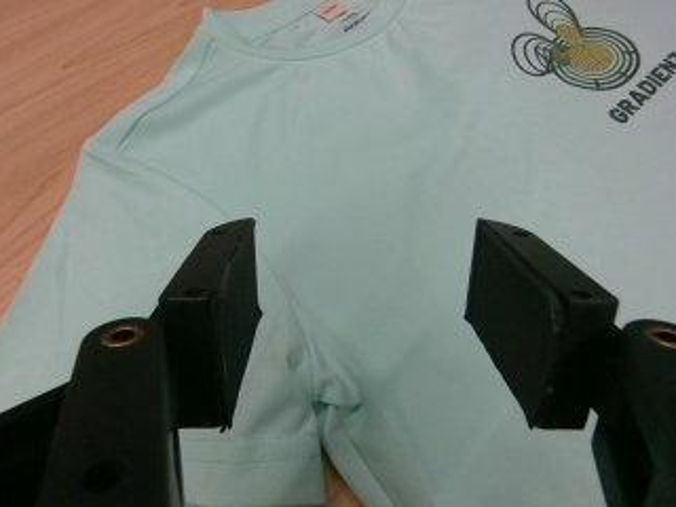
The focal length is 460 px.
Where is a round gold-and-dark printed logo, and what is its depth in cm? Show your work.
Location: (586, 55)
Edge pixels: (535, 34), (636, 71)
Size in pixels = √((636 - 535)² + (71 - 34)²) = 108 px
True size ≈ 5.4 cm
Depth = focal length × true size / size in pixels = 460 × 5.4 / 108 = 23.0 cm
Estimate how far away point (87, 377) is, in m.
0.063
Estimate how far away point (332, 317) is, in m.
0.170
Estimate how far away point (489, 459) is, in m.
0.146
